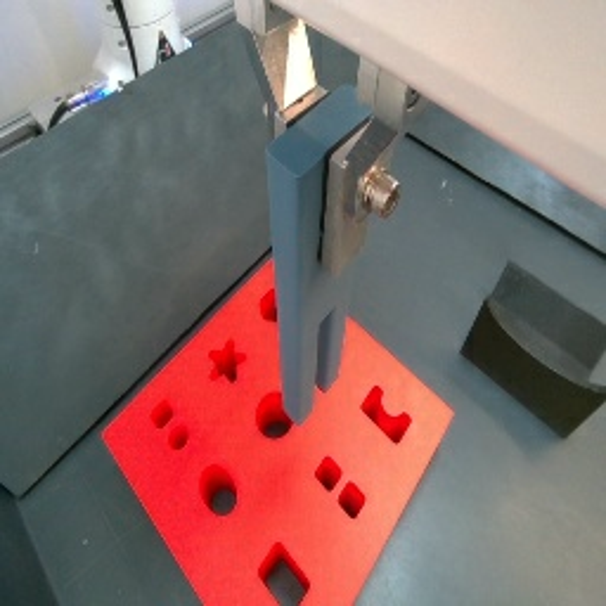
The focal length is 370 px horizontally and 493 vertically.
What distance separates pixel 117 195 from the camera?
0.39m

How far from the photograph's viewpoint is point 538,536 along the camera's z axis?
1.104 ft

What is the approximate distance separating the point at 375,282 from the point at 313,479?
228 mm

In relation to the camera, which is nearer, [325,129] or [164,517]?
[325,129]

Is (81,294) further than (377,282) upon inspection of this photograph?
No

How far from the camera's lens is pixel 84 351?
0.38 m

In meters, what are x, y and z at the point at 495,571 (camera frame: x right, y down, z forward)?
(0.176, 0.176, 0.323)

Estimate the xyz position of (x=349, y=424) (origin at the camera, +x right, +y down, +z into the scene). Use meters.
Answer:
(0.048, 0.081, 0.337)

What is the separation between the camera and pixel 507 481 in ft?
1.18

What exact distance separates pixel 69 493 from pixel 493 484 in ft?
1.36

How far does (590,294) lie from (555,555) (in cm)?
26.3

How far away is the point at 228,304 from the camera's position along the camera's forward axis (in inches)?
15.81

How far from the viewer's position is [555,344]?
16.58 inches

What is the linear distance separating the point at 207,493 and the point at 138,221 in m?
0.23

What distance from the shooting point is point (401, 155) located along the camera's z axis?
602 millimetres

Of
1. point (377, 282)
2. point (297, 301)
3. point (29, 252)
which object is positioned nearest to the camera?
point (297, 301)

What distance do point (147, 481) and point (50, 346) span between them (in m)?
0.15

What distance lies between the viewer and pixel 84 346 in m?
0.38

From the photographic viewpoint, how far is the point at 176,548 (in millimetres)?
291

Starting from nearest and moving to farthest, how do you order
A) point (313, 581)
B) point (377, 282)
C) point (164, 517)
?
point (313, 581)
point (164, 517)
point (377, 282)

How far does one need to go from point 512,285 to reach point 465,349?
0.293ft

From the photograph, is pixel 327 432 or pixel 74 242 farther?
pixel 74 242

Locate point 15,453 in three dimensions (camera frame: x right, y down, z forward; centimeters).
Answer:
(-26.8, 10.6, 35.1)
